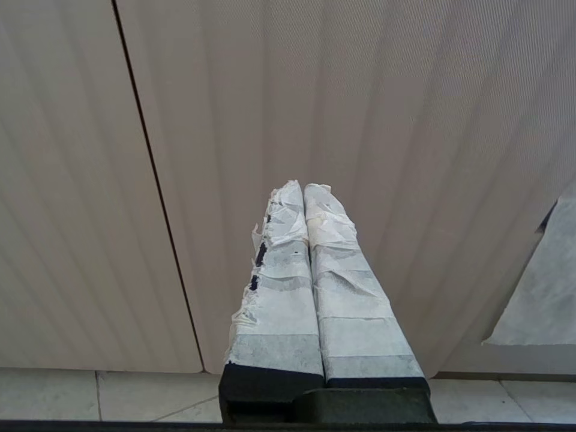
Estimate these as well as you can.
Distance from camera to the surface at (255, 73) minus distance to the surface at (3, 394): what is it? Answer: -0.363 meters
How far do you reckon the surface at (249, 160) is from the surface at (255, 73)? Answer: 0.084 meters
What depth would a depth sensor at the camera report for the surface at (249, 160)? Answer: 0.368 meters
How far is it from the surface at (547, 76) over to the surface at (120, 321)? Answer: 0.576 meters
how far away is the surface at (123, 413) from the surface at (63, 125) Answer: 0.549 meters
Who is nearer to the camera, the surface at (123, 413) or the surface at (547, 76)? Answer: The surface at (547, 76)
